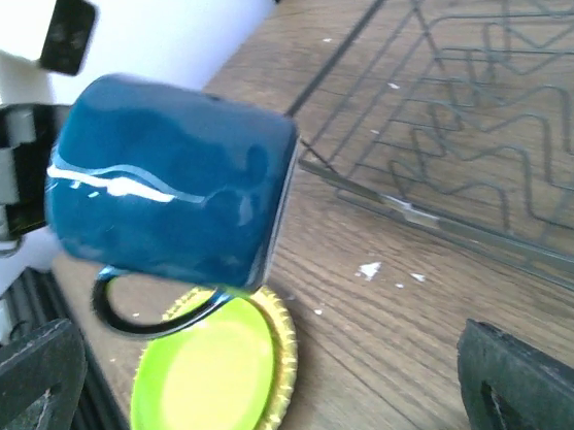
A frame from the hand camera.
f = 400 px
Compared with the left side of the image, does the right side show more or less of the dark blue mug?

less

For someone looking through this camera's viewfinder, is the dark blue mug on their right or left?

left

